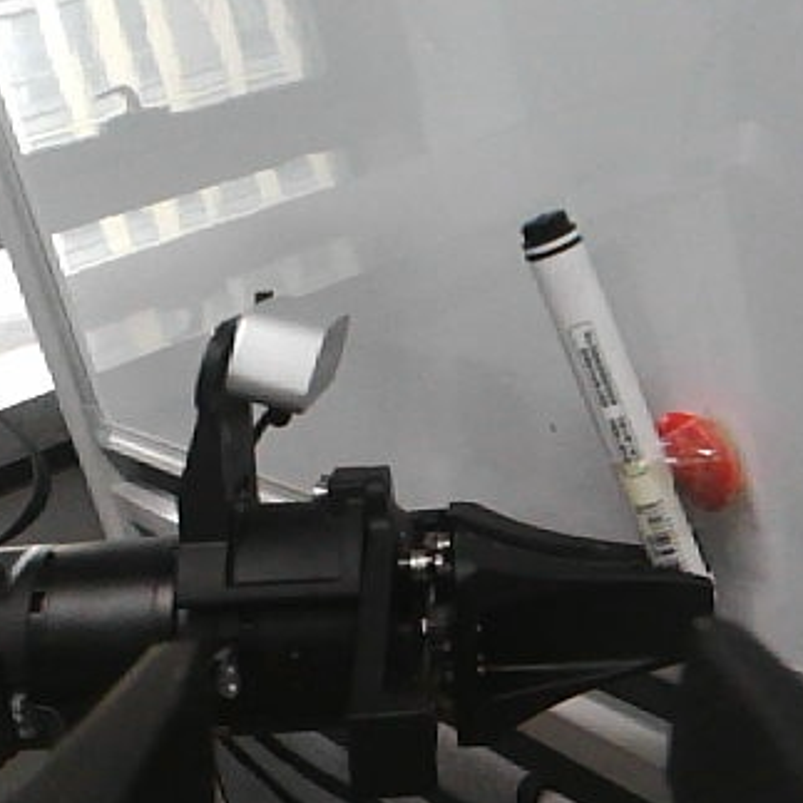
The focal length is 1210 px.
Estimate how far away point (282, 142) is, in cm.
46.4
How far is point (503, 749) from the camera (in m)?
0.507
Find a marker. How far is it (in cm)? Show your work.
Position in the image: (555, 252)
Opposite edges: (541, 218), (685, 570)
Size in the image = √((685 - 541)² + (570 - 218)²) = 380 px
Real size ≈ 10.0 cm
Depth = focal length × real size / size in the image = 1210 × 10.0 / 380 = 31.8 cm
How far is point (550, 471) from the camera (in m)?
0.394
